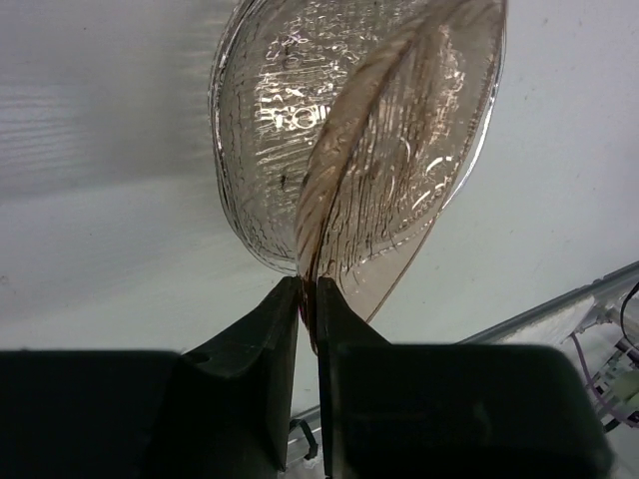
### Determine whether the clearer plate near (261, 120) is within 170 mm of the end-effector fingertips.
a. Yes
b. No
a

